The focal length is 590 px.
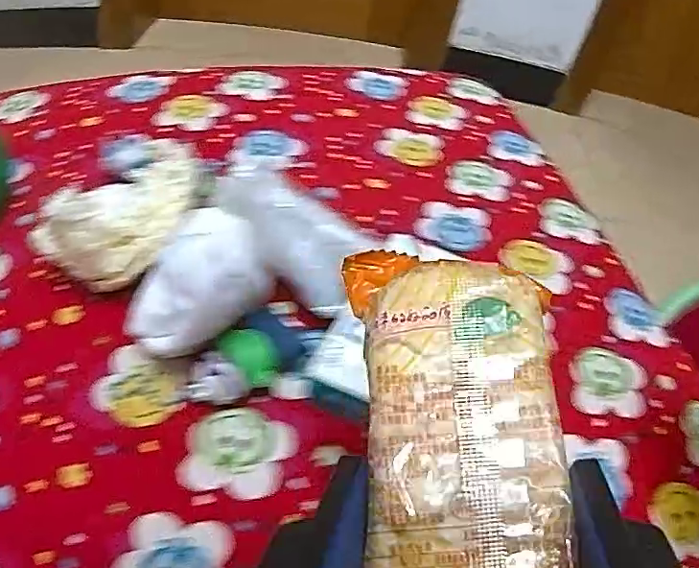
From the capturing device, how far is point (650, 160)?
153.4 cm

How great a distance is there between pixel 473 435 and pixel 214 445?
12.4 cm

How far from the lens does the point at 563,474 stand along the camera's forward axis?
10.3cm

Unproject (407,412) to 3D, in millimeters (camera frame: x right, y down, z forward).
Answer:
(11, 25, 112)

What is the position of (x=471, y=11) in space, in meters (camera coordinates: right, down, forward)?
(0.289, -0.722, 1.415)

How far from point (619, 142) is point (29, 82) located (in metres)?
1.680

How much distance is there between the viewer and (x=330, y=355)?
0.213 meters

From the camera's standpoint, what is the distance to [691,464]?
215 mm

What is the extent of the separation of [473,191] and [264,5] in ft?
5.070

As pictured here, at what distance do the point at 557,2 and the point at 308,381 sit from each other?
149.8 cm

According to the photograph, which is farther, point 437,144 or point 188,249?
point 437,144

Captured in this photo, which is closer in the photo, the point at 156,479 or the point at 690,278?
the point at 156,479

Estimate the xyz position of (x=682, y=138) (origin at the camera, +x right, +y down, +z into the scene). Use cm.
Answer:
(107.2, -50.4, 168.5)

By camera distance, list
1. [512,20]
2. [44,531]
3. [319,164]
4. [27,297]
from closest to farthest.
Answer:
[44,531] < [27,297] < [319,164] < [512,20]

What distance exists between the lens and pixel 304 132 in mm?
344

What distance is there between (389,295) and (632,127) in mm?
1817

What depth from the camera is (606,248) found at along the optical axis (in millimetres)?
309

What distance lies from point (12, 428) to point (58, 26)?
1657 millimetres

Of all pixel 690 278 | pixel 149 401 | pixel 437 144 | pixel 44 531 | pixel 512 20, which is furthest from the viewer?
pixel 512 20

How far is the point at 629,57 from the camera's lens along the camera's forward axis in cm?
167.7

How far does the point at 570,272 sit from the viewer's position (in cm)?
28.9

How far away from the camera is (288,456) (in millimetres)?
204

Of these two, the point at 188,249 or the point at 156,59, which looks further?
the point at 156,59
